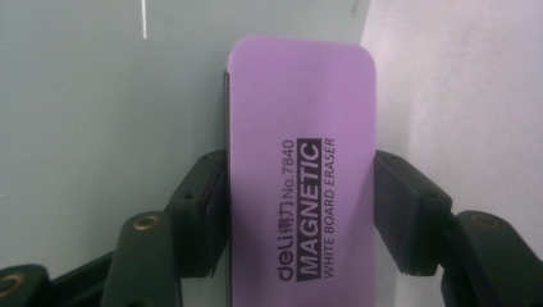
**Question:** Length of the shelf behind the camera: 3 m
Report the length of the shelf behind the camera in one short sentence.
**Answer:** The shelf behind the camera is 3 m long.

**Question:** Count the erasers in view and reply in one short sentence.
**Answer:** There is one eraser in view.

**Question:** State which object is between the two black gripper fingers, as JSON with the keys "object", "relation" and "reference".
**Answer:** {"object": "purple eraser", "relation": "between", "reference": "black gripper fingers"}

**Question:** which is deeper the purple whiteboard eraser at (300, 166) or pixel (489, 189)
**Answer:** Pixel (489, 189)

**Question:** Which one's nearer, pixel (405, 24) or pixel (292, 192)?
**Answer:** Pixel (292, 192)

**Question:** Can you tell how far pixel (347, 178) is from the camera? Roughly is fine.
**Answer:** Approx. 8 centimeters

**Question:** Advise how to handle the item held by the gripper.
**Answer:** Grip it firmly by its two long sides and keep it level while moving it.

